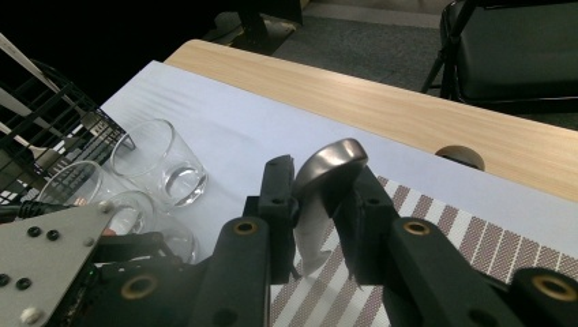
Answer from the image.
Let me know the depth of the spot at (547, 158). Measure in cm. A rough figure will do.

29cm

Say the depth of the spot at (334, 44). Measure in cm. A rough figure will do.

150cm

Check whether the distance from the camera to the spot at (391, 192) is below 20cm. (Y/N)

N

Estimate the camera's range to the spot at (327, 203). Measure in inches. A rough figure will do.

4in

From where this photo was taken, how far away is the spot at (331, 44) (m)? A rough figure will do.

1.51m

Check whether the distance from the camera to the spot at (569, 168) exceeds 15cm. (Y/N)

Y

